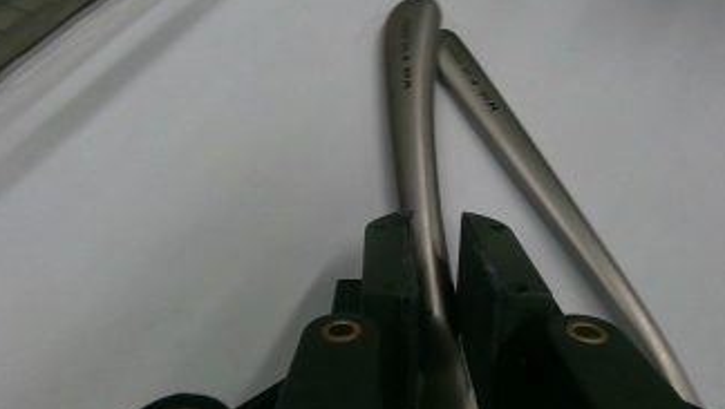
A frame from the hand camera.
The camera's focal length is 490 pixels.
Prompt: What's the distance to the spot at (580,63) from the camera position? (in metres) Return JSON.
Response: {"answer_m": 0.152}

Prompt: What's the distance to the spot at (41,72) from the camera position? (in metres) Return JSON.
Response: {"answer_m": 0.149}

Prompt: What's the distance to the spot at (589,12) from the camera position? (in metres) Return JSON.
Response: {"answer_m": 0.164}

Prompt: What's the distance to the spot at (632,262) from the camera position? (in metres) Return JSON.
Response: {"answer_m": 0.118}

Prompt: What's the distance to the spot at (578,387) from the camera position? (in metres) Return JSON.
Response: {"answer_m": 0.056}

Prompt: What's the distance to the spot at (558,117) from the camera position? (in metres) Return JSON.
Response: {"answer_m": 0.141}

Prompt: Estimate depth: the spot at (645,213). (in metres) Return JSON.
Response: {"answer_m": 0.125}

